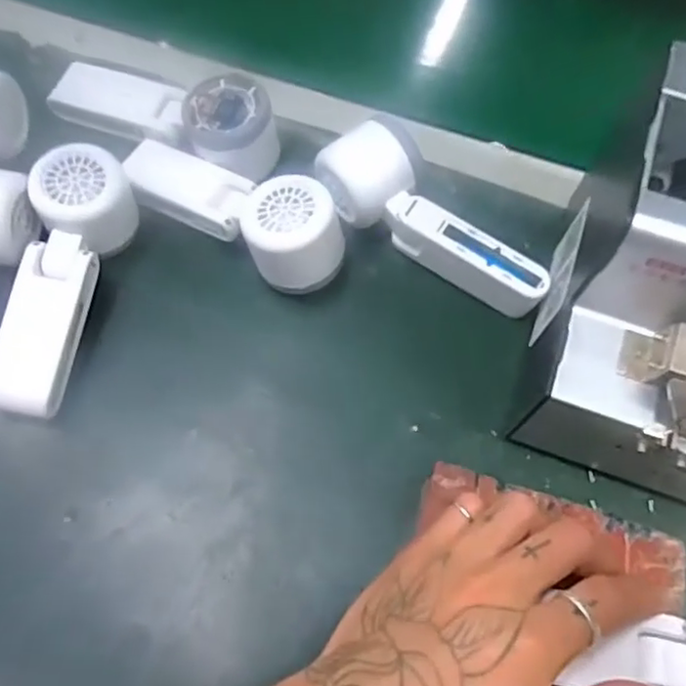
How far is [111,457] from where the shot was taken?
363 millimetres

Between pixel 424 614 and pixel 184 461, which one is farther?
pixel 184 461

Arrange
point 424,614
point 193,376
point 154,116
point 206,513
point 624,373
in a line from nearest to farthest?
point 424,614
point 624,373
point 206,513
point 193,376
point 154,116

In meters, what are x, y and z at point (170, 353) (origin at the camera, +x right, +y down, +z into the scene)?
(-0.108, 0.006, 0.392)

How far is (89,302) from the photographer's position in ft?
1.27

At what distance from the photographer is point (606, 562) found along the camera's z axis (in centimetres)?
27.3

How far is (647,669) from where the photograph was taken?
10.85 inches

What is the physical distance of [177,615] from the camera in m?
0.33

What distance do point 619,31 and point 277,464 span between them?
2.714 ft

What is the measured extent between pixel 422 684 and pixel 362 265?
25.6 centimetres

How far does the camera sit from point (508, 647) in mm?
233

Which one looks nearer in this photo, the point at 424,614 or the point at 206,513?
the point at 424,614

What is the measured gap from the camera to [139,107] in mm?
426

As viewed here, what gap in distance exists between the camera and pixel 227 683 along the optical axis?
314mm

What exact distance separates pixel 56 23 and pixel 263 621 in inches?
19.15

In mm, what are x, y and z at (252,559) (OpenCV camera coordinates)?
(-49, 117, 339)

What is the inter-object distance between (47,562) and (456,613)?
0.22 m

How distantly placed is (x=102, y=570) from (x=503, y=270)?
283mm

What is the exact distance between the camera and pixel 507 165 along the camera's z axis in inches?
18.09

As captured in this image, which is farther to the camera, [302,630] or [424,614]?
[302,630]

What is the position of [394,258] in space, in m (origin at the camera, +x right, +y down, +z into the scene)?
(0.034, -0.056, 0.416)

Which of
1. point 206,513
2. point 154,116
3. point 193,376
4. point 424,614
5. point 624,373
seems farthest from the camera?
point 154,116

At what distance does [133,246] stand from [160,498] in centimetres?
17.4
